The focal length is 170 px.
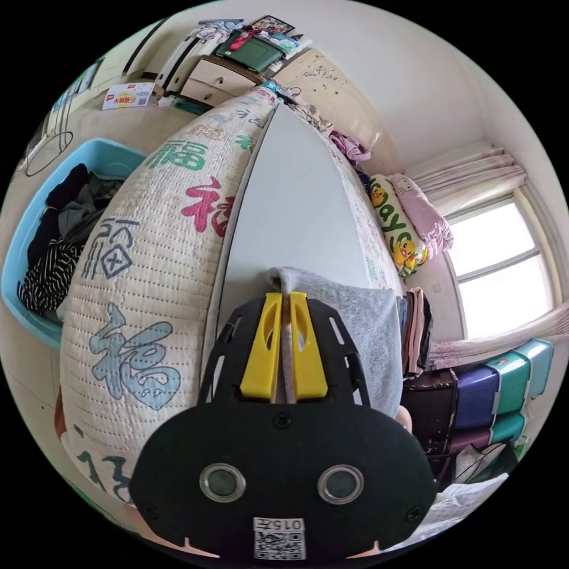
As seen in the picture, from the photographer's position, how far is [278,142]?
0.376 m

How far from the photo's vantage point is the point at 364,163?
163.5 cm

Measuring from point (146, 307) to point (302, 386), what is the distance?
5.80 inches

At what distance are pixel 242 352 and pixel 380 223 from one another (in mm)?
1665

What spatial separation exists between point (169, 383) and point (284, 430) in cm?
13.3

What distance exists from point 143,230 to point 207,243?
0.253 feet

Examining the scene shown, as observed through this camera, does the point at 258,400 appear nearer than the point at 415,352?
Yes

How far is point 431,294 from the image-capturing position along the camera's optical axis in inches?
53.57

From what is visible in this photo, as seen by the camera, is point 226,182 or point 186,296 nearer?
point 186,296

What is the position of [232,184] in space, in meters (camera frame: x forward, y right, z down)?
(0.240, -0.093, -0.180)

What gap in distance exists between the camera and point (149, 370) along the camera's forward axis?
0.340 feet

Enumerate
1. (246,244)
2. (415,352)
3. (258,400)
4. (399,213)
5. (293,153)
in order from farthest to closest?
1. (399,213)
2. (415,352)
3. (293,153)
4. (246,244)
5. (258,400)

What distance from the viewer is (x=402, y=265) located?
1.287 meters

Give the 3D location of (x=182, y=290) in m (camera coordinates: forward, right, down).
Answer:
(0.149, -0.106, 0.001)

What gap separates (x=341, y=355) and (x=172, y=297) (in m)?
0.154

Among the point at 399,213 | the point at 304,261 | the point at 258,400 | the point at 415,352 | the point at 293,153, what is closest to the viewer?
the point at 258,400

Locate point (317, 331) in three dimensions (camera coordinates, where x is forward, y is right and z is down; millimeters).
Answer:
(88, 16, 23)

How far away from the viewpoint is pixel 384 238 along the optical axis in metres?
1.243

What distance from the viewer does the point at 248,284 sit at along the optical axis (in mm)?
189

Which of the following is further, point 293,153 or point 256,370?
point 293,153

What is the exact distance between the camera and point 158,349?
0.116m

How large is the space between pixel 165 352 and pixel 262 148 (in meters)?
0.436

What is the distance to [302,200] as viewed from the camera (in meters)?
0.344
